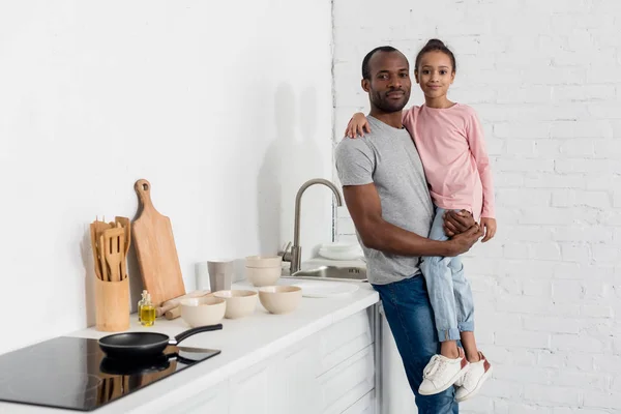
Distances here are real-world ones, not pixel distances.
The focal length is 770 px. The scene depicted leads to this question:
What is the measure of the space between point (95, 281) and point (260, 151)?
1.18 meters

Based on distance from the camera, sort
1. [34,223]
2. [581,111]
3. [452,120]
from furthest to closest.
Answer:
[581,111] > [452,120] > [34,223]

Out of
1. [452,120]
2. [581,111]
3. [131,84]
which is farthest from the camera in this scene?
[581,111]

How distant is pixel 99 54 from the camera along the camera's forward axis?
2150mm

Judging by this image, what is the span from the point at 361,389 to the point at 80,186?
4.36 feet

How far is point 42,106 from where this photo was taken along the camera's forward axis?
1944mm

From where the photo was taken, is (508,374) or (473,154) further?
(508,374)

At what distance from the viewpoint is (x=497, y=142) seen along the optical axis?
3521 mm

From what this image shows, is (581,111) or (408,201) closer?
(408,201)

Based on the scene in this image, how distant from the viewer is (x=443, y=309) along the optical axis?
2539 millimetres

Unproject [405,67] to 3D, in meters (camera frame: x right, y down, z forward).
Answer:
(0.34, -0.49, 2.72)

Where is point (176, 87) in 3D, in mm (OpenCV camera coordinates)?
(-440, -392, 2512)

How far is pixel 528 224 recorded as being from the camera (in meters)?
3.50

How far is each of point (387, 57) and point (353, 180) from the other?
48 centimetres

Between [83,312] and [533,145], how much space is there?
2204mm

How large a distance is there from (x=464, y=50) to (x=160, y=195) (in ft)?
5.80

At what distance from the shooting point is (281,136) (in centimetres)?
330

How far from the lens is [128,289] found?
7.12ft

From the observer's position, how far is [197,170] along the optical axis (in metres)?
2.64

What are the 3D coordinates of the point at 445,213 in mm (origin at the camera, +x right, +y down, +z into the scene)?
(463, 23, 2625)

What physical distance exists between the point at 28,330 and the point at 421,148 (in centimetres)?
147

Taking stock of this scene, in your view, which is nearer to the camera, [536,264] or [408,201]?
[408,201]

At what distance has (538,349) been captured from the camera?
3.52 m
